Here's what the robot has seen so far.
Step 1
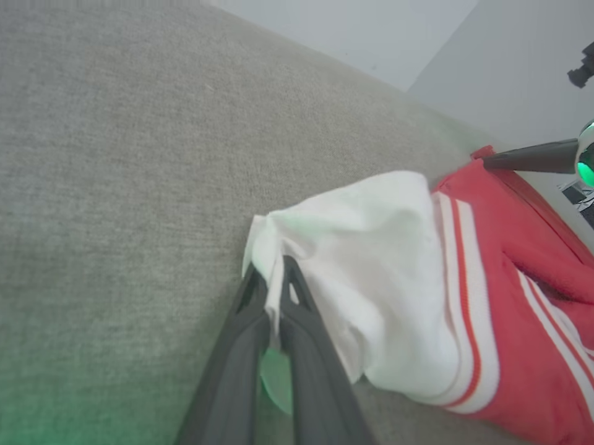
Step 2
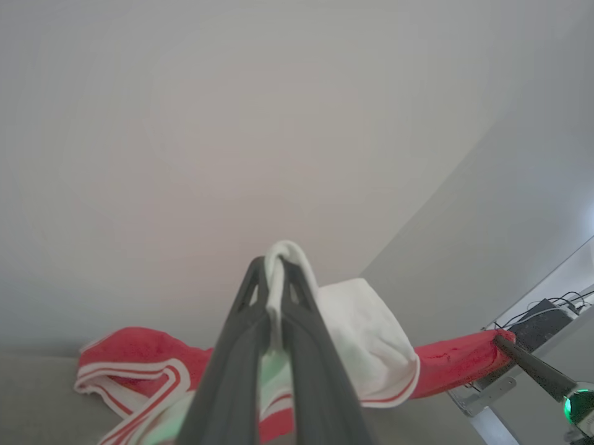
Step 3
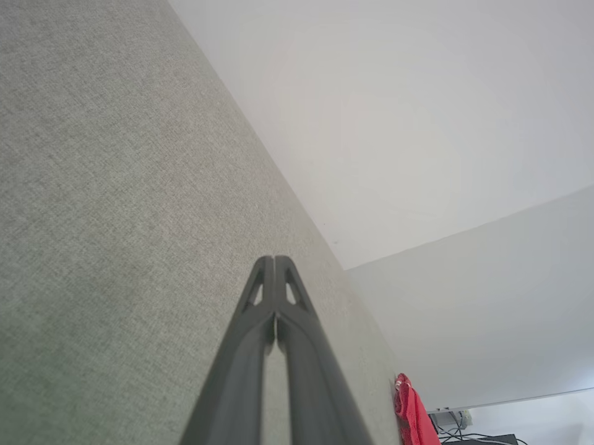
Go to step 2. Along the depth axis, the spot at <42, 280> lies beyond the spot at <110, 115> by 6 cm.
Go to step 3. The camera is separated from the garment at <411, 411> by 49 cm.
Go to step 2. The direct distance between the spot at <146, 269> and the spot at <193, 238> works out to 8 cm.
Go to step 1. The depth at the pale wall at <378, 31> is 53 cm.
